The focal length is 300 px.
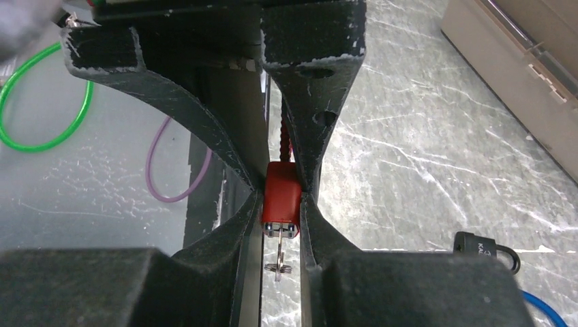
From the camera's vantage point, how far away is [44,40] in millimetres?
585

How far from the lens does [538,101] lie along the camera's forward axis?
1.406ft

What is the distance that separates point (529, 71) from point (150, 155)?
1.934ft

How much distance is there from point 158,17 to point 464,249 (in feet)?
1.53

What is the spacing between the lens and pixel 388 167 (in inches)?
18.95

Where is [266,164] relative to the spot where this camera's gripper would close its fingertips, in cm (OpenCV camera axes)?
(-1.0, -1.7, 1.1)

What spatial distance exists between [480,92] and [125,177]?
2.054 ft

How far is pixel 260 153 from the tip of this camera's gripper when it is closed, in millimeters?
26

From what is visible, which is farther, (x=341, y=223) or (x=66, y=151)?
(x=66, y=151)

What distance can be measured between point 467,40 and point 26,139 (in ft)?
2.60

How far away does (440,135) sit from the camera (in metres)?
0.49

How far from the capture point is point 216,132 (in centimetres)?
11.3

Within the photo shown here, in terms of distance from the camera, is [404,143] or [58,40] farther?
[58,40]

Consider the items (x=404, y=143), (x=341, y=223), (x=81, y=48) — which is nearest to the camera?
(x=81, y=48)

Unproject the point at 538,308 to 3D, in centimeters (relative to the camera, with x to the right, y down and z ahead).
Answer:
(34.5, 20.7, 41.3)

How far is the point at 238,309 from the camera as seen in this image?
0.07 meters

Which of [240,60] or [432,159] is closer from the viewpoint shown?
[240,60]

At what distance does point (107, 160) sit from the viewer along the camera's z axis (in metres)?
0.51

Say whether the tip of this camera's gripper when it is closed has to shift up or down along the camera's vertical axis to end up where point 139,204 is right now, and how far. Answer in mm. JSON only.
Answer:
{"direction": "down", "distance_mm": 50}

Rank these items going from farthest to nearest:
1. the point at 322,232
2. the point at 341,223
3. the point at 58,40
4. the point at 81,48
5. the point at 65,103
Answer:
the point at 58,40, the point at 65,103, the point at 341,223, the point at 322,232, the point at 81,48

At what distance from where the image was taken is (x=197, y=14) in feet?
0.23

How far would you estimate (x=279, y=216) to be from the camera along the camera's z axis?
0.13 meters

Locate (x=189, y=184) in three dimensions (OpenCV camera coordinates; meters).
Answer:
(-0.172, 0.038, 0.487)

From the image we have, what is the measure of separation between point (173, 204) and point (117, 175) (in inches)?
4.55

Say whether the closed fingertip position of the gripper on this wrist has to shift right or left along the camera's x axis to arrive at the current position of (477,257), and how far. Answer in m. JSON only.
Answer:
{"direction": "right", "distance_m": 0.026}

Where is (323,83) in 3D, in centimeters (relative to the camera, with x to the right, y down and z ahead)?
(0.8, -2.1, 7.9)

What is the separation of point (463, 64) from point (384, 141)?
0.687 feet
